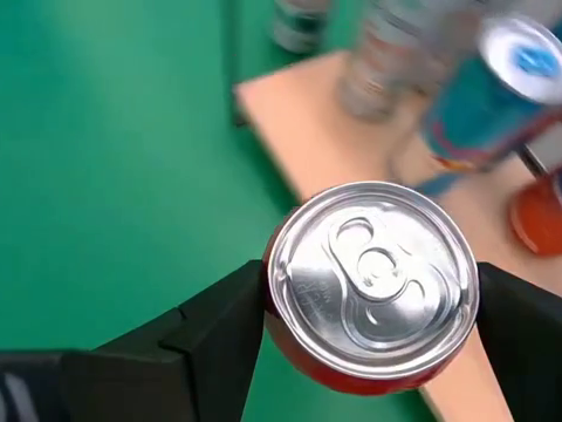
Straight-line distance, gripper fingertips to the red can?
Answer:
approx. 1.5 cm
